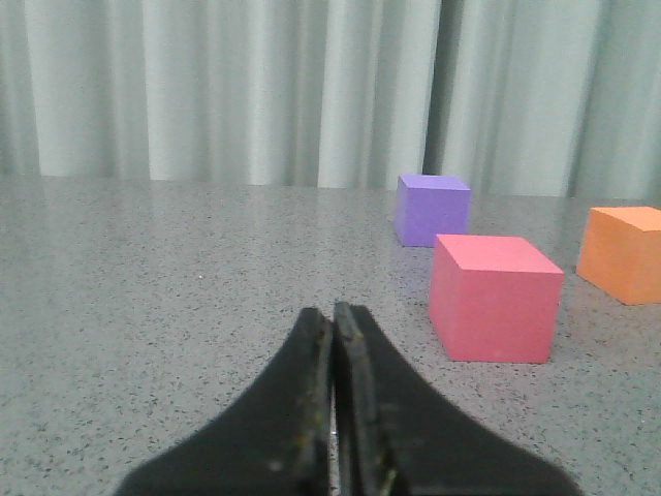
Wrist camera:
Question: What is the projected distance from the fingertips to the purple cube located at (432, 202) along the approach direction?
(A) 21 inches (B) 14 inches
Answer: B

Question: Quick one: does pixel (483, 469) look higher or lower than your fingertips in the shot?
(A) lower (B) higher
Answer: A

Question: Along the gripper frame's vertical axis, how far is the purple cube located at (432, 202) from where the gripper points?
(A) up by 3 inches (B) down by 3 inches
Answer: B

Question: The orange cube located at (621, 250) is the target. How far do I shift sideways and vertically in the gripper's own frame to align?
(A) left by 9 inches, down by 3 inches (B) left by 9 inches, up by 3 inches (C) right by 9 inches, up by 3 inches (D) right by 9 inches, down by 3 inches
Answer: D

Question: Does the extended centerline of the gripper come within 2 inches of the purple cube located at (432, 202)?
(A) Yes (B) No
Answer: B

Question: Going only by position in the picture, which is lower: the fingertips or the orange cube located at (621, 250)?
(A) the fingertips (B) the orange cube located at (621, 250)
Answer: A

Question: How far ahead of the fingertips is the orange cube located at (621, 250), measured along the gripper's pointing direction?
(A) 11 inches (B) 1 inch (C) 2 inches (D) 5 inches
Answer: A

